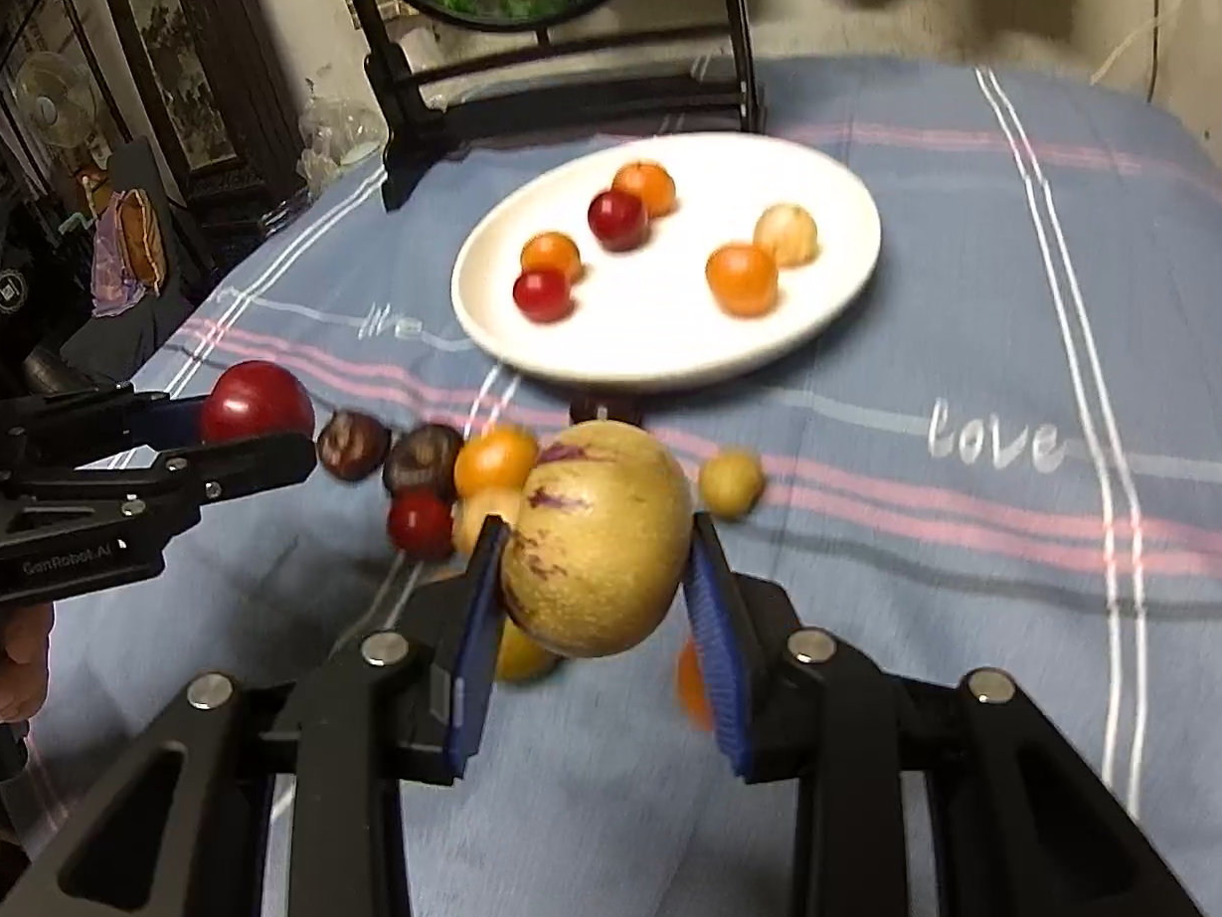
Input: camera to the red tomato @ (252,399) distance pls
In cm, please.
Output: 17.5 centimetres.
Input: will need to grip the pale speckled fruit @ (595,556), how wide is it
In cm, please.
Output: 2.9 centimetres.
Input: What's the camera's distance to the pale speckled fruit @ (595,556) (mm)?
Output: 93 millimetres.
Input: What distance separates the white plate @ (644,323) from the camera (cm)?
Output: 33.8 centimetres.
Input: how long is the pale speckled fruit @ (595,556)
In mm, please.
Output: 43 millimetres.
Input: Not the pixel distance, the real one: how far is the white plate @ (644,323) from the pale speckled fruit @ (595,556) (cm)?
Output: 25.3 centimetres.
